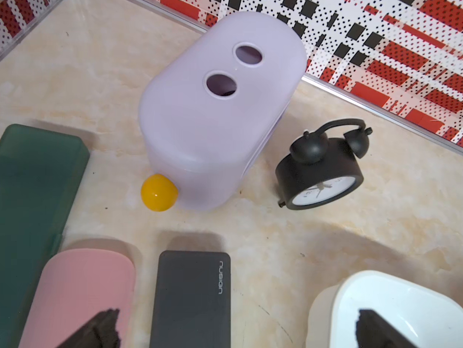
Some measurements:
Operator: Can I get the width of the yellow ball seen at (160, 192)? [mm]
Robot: Roughly 30 millimeters
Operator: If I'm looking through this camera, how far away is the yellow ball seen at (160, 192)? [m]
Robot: Roughly 0.210 meters
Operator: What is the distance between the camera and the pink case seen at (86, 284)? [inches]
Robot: Roughly 8.9 inches
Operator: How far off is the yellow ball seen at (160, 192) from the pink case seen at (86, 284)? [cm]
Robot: Roughly 10.7 centimeters
